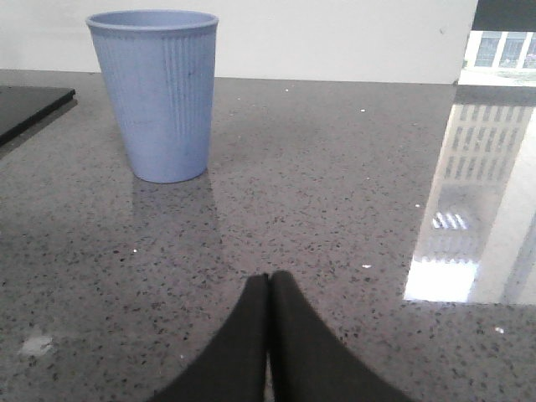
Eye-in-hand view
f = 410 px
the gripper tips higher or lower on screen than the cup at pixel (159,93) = lower
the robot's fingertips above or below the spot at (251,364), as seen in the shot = above
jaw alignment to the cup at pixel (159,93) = left by 6.7 cm and up by 3.9 cm
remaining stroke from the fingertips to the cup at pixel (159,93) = 16.2 cm
